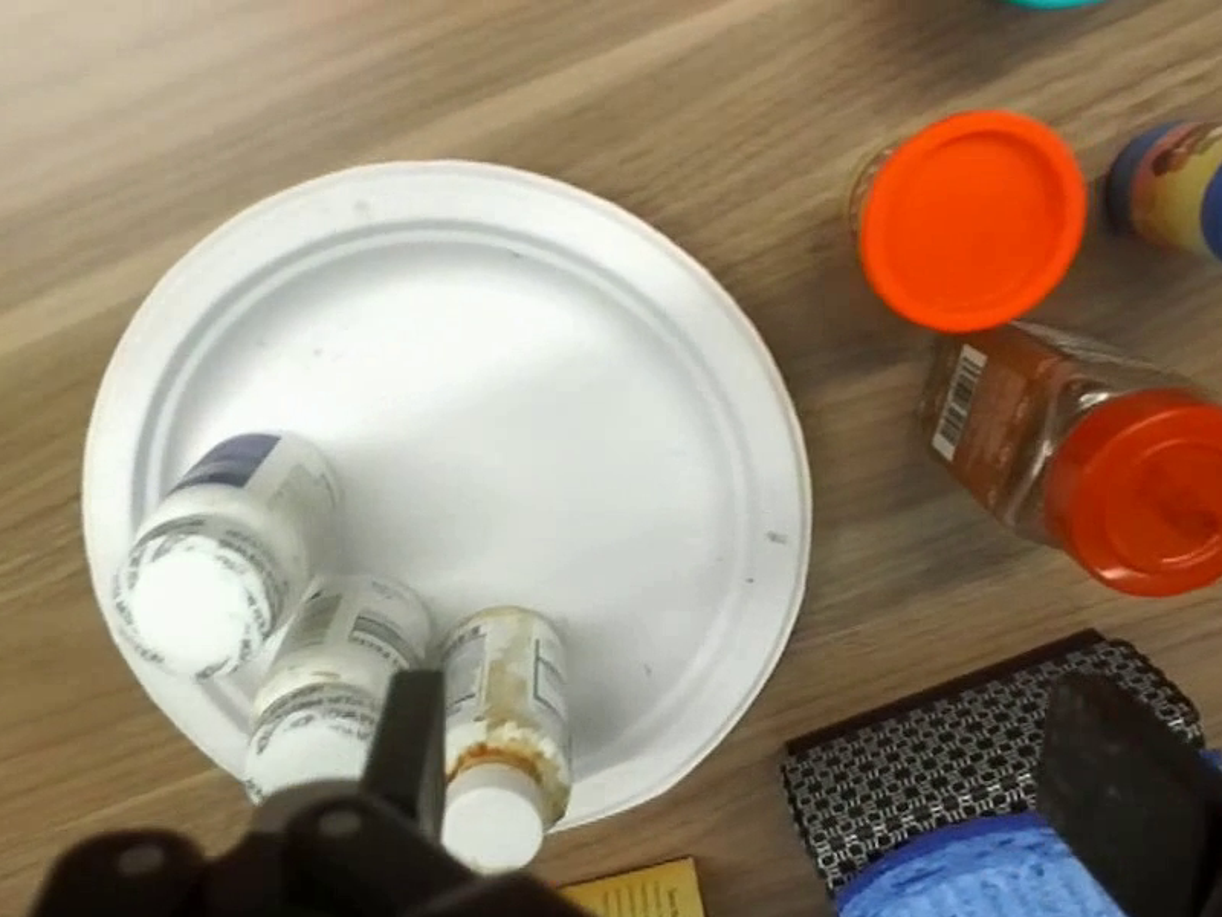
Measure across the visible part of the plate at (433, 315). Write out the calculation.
Physical span ≈ 21.0 cm
Edge pixels: (144, 304), (795, 614)
Apparent span = √((795 − 144)² + (614 − 304)²) = 721 px
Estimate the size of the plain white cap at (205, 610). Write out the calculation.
Physical span ≈ 3.6 cm
Edge pixels: (140, 562), (258, 650)
Apparent span = √((258 − 140)² + (650 − 562)²) = 147 px
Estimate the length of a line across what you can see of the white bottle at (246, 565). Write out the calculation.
Physical span ≈ 4.1 cm
Edge pixels: (160, 503), (294, 600)
Apparent span = √((294 − 160)² + (600 − 503)²) = 165 px
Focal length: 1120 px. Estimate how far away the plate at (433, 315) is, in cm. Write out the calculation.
Distance from the camera = focal length × physical span / apparent span = 1120 × 21.0 / 721 = 32.6 cm
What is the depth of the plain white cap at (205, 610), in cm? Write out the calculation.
Distance from the camera = focal length × physical span / apparent span = 1120 × 3.6 / 147 = 27.4 cm
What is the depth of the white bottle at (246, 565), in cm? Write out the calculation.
Distance from the camera = focal length × physical span / apparent span = 1120 × 4.1 / 165 = 27.8 cm
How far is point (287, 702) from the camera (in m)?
0.29
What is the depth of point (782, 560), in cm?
33.6
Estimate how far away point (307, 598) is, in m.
0.36
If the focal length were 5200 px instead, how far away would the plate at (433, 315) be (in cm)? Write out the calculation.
Distance from the camera = focal length × physical span / apparent span = 5200 × 21.0 / 721 = 151.5 cm
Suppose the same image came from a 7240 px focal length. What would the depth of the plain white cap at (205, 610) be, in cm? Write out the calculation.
Distance from the camera = focal length × physical span / apparent span = 7240 × 3.6 / 147 = 177.3 cm
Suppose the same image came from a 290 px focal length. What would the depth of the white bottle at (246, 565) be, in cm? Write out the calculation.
Distance from the camera = focal length × physical span / apparent span = 290 × 4.1 / 165 = 7.2 cm
